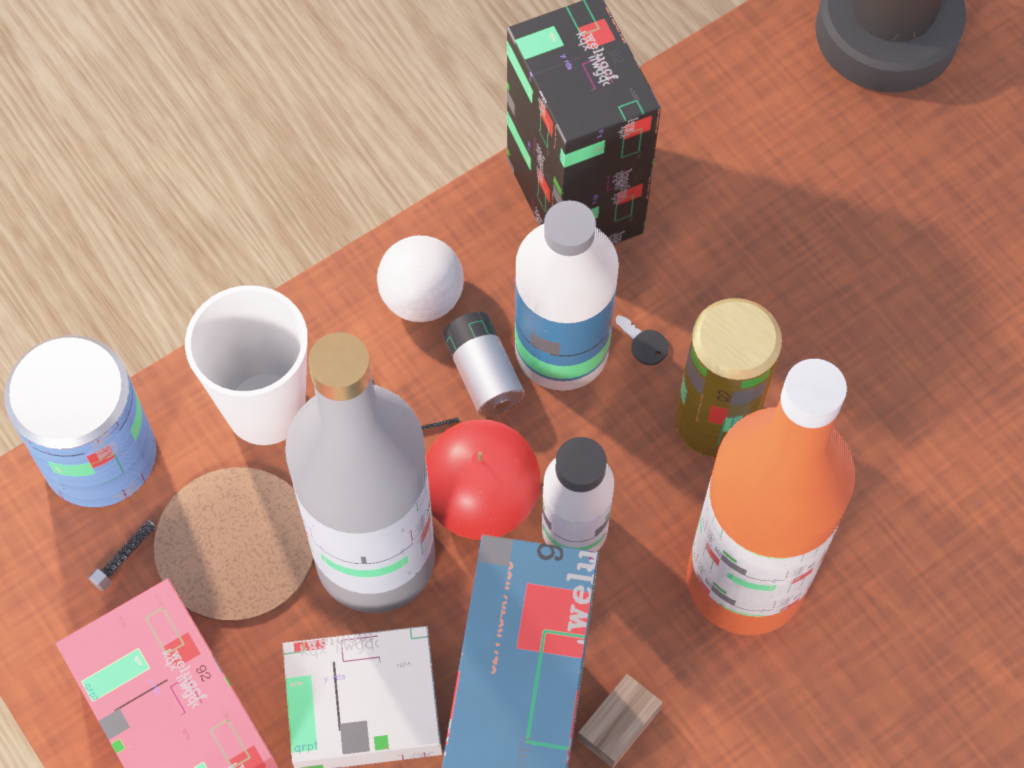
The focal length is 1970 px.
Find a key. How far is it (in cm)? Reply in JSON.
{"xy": [644, 342], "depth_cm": 130.7}
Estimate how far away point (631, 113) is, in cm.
119.2
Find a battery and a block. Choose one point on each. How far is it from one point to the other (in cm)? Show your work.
Battery: pixel (483, 364), depth ≈ 126.8 cm
Block: pixel (619, 720), depth ≈ 119.0 cm
Gap in the image plane ≈ 23.1 cm
Depth gap = 126.8 − 119.0 = 7.8 cm
Distance = √(gap in the image plane² + depth gap²) = √(23.1² + 7.8²) = 24.4 cm
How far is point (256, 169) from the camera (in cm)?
219.5
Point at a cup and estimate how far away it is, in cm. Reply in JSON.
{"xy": [251, 358], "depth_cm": 127.7}
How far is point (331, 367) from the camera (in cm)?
97.3
